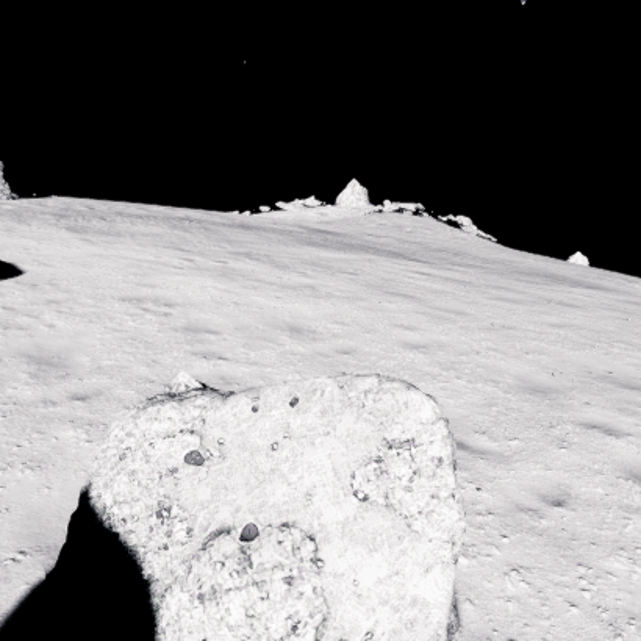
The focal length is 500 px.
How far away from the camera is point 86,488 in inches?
130

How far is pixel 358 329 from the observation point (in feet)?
32.1

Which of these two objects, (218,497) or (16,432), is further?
(16,432)

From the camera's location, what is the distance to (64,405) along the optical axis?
20.3ft

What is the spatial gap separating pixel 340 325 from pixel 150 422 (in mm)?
6839

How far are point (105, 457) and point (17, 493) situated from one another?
2.18m

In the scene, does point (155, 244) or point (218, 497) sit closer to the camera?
point (218, 497)

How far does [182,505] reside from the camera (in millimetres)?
2947

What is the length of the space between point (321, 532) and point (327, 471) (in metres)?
0.35

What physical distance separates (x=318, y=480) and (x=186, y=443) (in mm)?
898

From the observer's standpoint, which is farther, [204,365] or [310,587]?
[204,365]

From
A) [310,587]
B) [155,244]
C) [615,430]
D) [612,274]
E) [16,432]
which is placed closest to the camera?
[310,587]

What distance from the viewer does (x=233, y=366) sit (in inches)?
301

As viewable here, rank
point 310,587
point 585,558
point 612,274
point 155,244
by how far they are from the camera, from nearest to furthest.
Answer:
point 310,587 < point 585,558 < point 155,244 < point 612,274

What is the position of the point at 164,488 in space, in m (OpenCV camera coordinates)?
(-0.99, 1.07, 3.04)

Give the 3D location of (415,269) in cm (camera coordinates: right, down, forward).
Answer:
(297, -152, 1630)

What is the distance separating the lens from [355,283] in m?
13.4

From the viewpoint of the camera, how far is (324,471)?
2.88m

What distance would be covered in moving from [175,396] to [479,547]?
10.1ft

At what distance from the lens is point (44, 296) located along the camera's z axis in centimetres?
1010

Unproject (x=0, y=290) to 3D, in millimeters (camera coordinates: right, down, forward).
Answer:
(-6637, -603, 10277)

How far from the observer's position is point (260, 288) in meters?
12.0

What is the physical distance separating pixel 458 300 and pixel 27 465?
10231 mm
